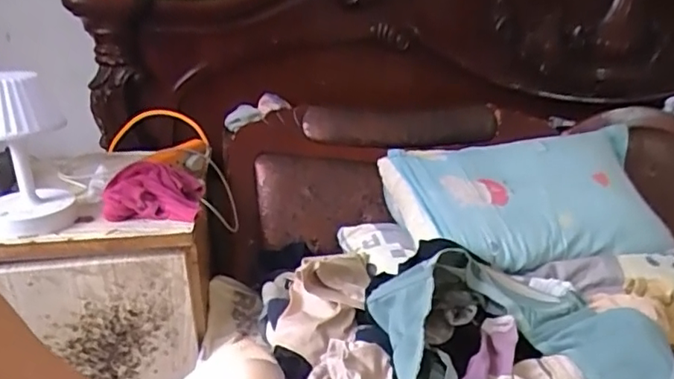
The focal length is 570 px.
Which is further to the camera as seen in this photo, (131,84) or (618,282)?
(131,84)

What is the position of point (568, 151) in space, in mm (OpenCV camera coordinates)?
(436, -71, 1099)

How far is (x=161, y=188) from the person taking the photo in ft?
2.89

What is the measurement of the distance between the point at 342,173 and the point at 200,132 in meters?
0.29

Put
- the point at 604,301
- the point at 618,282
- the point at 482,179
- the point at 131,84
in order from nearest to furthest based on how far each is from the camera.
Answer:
the point at 604,301 → the point at 618,282 → the point at 482,179 → the point at 131,84

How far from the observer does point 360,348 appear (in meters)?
0.70

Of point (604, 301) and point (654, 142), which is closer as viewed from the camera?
point (604, 301)

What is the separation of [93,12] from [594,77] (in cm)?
101.4

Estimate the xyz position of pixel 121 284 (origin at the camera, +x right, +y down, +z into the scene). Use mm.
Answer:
(-317, 140, 821)

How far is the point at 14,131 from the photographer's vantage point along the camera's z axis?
74.5cm

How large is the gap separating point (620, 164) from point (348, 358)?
711mm

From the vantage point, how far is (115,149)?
1.12m

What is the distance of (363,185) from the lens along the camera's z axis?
112.9cm

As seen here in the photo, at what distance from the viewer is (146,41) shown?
3.743 ft

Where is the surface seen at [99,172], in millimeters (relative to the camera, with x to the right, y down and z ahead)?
(-417, -30, 988)

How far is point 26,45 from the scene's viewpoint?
1103 mm

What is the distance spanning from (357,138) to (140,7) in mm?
487

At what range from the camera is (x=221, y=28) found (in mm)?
1213

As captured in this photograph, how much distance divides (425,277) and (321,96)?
590 millimetres

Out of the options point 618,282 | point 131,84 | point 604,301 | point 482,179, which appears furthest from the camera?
point 131,84

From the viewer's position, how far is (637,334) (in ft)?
2.19

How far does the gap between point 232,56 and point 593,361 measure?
90.8cm

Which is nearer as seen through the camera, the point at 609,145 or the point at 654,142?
the point at 609,145
